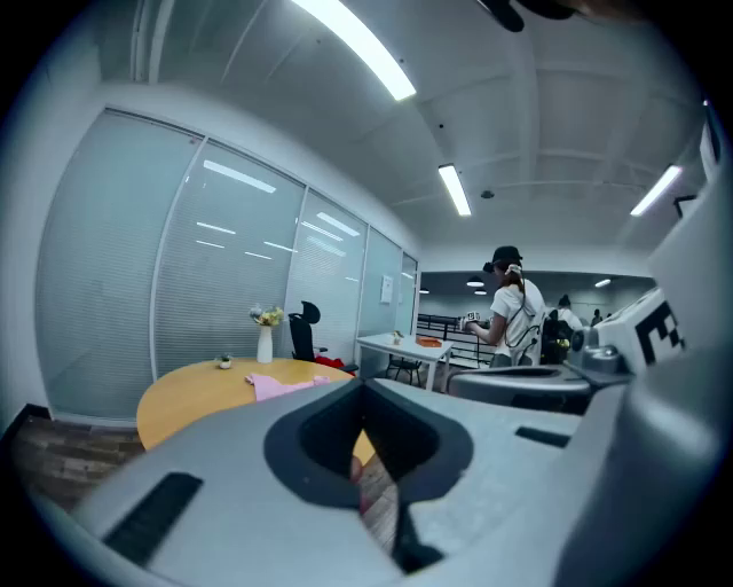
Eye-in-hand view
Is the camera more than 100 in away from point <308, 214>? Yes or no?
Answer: No.
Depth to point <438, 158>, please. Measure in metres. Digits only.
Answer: 2.025
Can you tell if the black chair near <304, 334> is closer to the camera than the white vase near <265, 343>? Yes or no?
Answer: No.
